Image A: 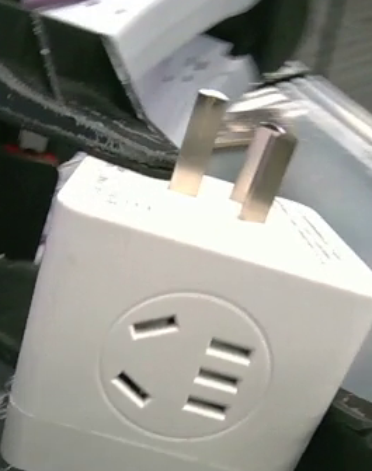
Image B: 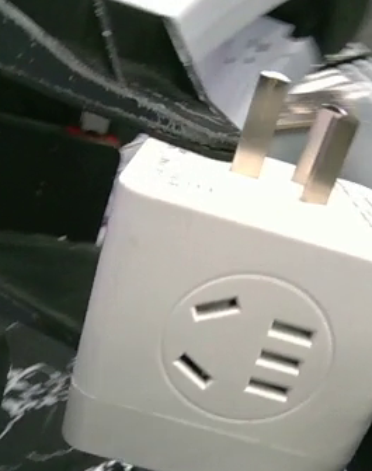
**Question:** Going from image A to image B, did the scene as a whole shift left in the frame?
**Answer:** no

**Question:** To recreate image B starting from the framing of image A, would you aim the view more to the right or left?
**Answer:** left

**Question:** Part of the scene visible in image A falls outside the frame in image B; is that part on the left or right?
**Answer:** right

